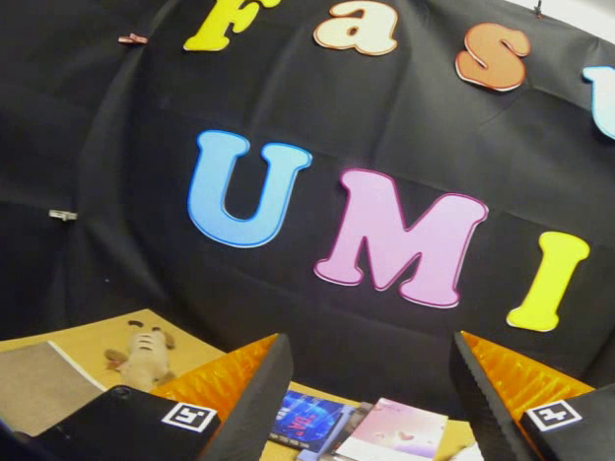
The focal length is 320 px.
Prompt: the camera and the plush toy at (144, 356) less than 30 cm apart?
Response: No.

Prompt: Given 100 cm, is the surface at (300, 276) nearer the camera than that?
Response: Yes.

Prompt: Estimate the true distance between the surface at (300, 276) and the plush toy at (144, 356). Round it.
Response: The estimated distance from the plush toy at (144, 356) to the surface at (300, 276) is 46 cm.

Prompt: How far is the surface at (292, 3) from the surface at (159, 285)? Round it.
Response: The vector from the surface at (292, 3) to the surface at (159, 285) has a length of 114 cm.

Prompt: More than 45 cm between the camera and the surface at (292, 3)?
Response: Yes.

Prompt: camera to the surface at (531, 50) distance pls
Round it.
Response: The distance from the camera to the surface at (531, 50) is 59 cm.

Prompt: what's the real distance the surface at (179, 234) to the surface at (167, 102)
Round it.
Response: From the surface at (179, 234) to the surface at (167, 102) it is 50 cm.

